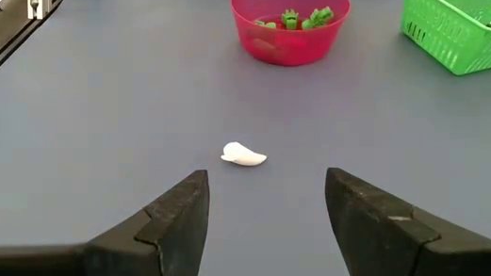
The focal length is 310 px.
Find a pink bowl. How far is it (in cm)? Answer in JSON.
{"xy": [279, 46], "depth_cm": 28.5}
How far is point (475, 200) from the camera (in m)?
0.207
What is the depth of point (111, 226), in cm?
20.2
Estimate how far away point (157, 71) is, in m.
0.311
